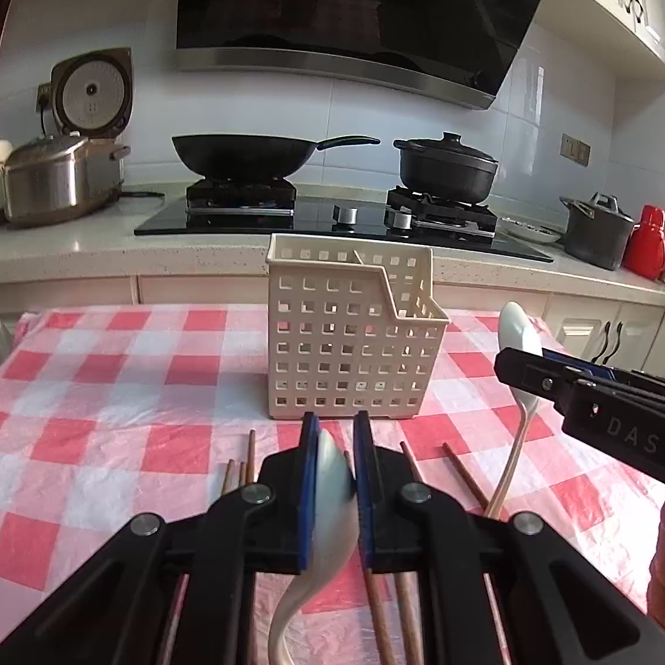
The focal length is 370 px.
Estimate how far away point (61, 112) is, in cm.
63.5
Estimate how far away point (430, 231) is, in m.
0.70
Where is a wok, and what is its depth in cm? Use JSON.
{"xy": [215, 155], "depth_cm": 58.5}
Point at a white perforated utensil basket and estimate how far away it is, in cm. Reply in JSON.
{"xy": [356, 317], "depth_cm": 27.5}
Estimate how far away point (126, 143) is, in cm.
81.4
